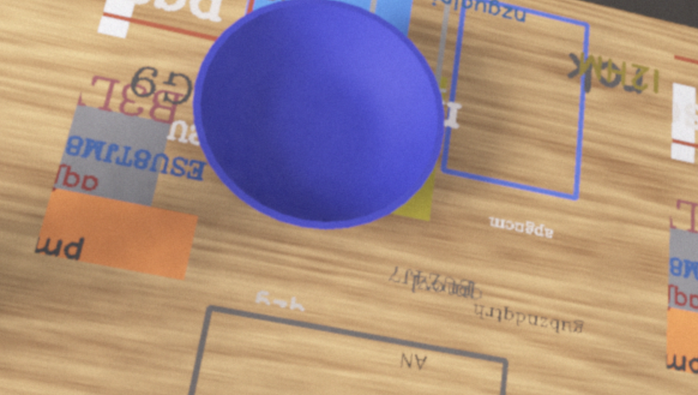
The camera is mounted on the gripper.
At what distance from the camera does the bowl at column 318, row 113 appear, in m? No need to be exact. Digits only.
0.36
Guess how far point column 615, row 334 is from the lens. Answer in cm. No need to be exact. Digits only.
35
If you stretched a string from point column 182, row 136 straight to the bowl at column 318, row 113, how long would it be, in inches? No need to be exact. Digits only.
2
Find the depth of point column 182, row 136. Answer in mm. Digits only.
354
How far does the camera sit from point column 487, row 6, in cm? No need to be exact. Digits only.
40
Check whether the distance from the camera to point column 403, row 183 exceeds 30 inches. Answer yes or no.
No
